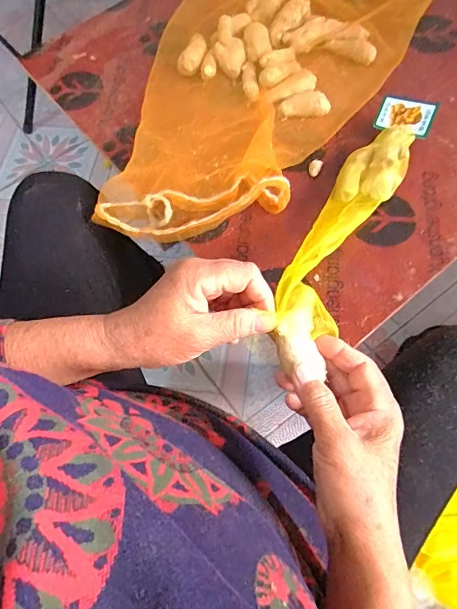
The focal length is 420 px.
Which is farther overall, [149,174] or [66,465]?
[149,174]

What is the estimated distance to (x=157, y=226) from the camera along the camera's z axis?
1.543ft

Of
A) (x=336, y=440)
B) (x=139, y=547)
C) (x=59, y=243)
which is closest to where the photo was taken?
(x=139, y=547)

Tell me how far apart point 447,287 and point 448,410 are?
0.657 metres

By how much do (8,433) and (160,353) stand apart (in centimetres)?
11.9

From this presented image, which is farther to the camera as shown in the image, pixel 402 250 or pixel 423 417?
pixel 402 250

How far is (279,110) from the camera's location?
516 millimetres

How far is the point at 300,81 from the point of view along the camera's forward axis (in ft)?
1.691

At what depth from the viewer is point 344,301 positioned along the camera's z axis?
16.47 inches

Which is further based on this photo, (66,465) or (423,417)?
(423,417)

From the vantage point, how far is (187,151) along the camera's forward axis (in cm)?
48.6

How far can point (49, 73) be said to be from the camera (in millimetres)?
586

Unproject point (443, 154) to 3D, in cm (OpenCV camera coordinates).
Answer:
(25.2, -17.6, 48.8)

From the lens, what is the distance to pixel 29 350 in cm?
29.6

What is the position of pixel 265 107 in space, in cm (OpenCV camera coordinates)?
(4.5, -23.8, 50.1)

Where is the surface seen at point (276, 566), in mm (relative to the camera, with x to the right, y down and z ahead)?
(23, 129, 204)

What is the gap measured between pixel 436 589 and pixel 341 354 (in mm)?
599

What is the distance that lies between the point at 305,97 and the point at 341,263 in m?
0.229

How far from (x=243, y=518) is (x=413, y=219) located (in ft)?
1.213

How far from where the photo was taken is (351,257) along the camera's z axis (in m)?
0.437

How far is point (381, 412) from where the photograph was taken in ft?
0.925

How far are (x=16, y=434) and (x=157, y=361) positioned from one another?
121 mm

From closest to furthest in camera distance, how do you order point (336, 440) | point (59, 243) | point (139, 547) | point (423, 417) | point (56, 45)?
point (139, 547) < point (336, 440) < point (423, 417) < point (59, 243) < point (56, 45)
